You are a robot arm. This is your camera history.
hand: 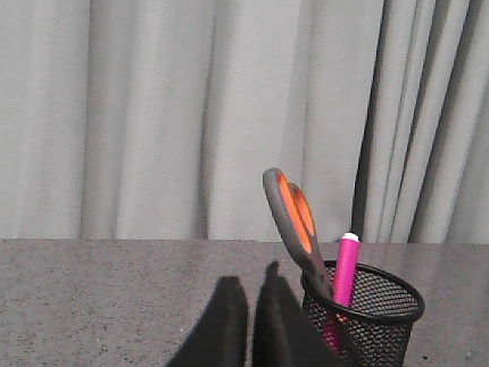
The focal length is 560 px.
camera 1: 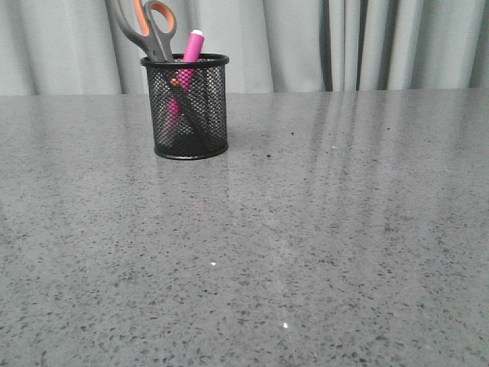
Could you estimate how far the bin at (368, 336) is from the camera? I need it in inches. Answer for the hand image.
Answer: 15.0
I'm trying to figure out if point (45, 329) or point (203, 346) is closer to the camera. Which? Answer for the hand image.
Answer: point (203, 346)
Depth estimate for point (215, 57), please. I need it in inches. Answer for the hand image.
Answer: 26.1
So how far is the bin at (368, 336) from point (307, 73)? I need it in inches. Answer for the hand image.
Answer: 15.0
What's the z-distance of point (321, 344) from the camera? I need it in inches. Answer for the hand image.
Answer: 3.4
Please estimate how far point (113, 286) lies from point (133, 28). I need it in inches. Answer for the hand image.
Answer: 10.6
